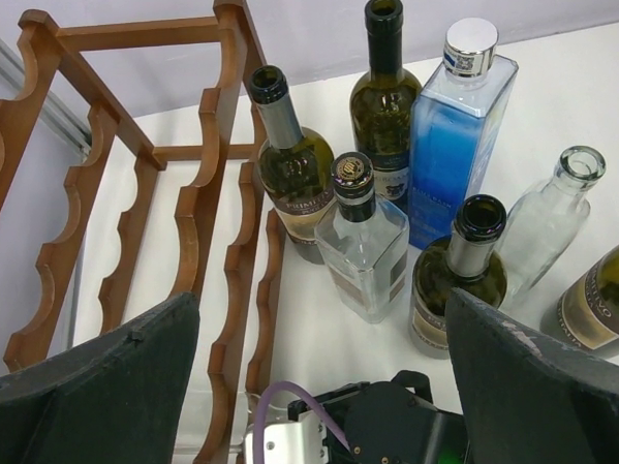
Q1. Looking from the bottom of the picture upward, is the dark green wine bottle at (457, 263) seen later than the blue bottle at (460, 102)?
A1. no

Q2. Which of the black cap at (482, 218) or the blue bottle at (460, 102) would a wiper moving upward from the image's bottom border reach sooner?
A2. the black cap

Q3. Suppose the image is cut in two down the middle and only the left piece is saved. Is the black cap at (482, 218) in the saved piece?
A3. no

